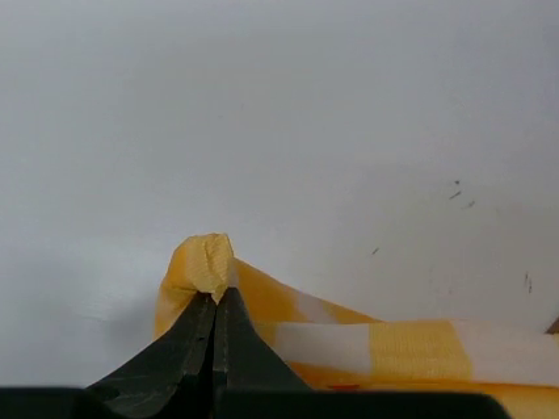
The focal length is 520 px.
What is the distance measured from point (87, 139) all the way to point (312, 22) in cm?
25.8

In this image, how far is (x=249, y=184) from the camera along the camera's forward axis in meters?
0.476

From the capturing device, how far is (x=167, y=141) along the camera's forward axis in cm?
50.8

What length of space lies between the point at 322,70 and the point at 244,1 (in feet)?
0.394

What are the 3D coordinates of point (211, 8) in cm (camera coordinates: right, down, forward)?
(-7.2, -21.1, 54.7)

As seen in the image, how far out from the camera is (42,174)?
526 millimetres

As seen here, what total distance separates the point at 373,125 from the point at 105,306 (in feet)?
0.968

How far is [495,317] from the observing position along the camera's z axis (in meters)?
0.405

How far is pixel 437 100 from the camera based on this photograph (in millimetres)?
468

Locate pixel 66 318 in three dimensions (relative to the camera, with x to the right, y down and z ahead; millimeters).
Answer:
(-202, 103, 468)

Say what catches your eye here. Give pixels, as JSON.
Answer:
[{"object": "cloth", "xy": [425, 348]}]

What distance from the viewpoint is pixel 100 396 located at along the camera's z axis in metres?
0.068

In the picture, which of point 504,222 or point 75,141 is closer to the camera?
point 504,222

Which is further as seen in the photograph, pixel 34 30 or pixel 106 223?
pixel 34 30

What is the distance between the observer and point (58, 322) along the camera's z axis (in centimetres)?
46.9

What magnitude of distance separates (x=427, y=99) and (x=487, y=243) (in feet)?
0.453

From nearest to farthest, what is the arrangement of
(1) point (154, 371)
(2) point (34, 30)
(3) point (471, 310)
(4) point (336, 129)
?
(1) point (154, 371) → (3) point (471, 310) → (4) point (336, 129) → (2) point (34, 30)

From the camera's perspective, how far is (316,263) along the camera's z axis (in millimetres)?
442
